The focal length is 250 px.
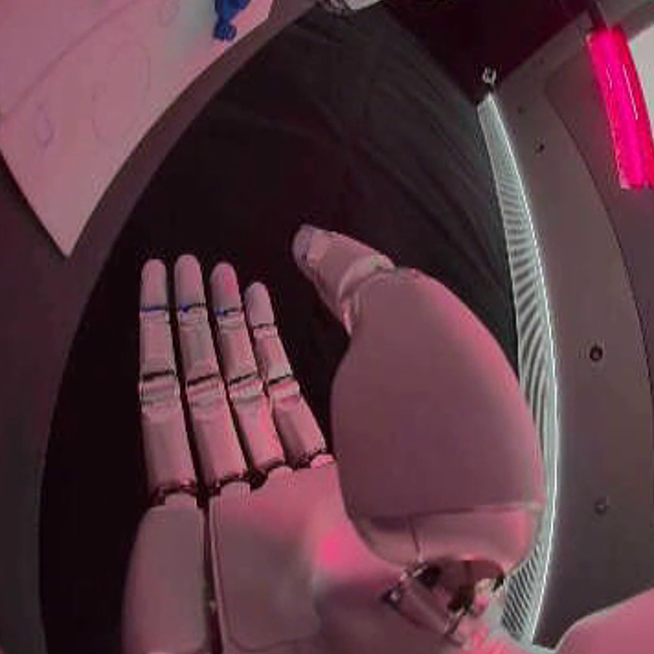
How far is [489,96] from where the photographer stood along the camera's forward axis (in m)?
1.88

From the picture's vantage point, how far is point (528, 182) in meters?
1.51

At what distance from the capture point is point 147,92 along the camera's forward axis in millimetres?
137

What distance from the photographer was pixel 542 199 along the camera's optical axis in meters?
1.39

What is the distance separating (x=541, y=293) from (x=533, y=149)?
105.1 cm

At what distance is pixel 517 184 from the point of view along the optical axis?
159.5 cm

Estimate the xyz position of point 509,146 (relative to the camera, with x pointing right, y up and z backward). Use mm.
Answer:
(1684, 1342, -1666)

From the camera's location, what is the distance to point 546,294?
134.2cm

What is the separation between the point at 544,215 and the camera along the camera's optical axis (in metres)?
1.38

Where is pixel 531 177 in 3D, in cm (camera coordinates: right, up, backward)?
(169.6, 99.4, -147.5)

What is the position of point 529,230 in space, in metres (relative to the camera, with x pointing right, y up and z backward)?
(1.585, 0.601, -1.481)

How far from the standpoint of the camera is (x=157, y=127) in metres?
0.18

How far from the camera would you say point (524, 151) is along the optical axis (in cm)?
153.4
